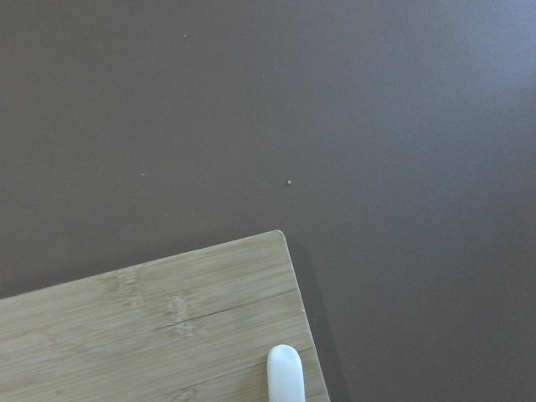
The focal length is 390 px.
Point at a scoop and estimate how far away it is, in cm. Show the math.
Position in the image: (286, 372)
Edges: (268, 374), (302, 372)
Apparent span = √((302 - 268)² + (374 - 372)²) = 34 px
Real span ≈ 1.6 cm
Depth = focal length × real span / apparent span = 390 × 1.6 / 34 = 18.4 cm
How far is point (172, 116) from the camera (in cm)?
23.2
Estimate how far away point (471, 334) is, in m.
0.233
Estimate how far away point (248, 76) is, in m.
0.244
